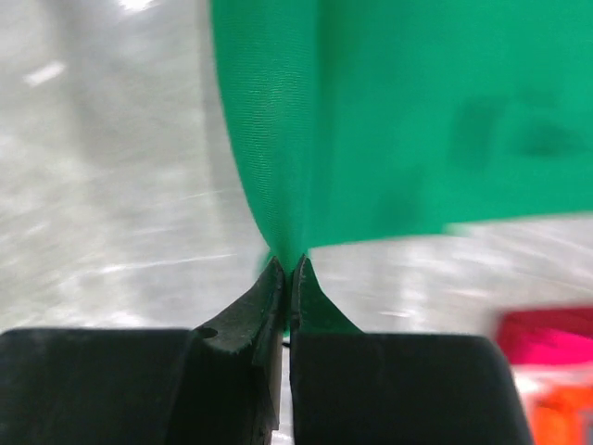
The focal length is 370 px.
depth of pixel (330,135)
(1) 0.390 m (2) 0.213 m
(2)
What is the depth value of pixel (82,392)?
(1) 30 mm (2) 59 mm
(1)
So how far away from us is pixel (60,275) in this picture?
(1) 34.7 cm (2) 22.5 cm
(2)
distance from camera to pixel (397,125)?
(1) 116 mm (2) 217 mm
(2)
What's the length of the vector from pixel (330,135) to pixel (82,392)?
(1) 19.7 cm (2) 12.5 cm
(1)
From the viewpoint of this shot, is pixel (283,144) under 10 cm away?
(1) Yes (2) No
(2)
